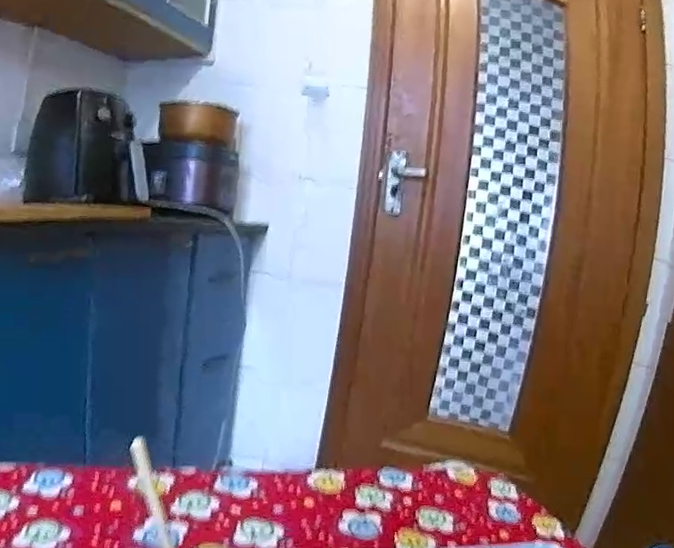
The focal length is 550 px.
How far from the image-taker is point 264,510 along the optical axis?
1.331 ft

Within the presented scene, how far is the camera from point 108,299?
0.94 metres

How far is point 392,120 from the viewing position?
1525 mm

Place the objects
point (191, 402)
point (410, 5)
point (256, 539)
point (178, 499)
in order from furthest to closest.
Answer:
1. point (410, 5)
2. point (191, 402)
3. point (178, 499)
4. point (256, 539)

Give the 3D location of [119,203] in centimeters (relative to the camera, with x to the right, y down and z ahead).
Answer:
(-48.0, -17.8, 118.3)

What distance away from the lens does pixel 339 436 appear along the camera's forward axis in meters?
1.59

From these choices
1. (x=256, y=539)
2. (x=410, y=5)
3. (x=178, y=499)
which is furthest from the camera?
(x=410, y=5)

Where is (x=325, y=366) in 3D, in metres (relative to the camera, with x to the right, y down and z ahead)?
(-0.033, 0.272, 1.620)

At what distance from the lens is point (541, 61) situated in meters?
1.44

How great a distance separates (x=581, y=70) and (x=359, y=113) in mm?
673

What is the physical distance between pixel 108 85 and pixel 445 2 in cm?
105.6

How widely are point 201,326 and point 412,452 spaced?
2.353ft

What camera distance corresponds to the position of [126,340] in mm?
1014

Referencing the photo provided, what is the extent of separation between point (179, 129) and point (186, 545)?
4.216ft

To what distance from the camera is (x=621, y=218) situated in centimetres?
141.9

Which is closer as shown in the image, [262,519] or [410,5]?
[262,519]

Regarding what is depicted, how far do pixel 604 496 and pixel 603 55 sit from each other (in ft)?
4.16

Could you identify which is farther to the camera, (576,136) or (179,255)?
(576,136)

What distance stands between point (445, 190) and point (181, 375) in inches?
34.06

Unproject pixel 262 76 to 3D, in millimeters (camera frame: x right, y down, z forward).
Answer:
(-194, -614, 1605)

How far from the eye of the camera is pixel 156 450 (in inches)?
47.19

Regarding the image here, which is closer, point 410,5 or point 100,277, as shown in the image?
point 100,277

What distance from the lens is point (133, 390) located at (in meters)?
1.07
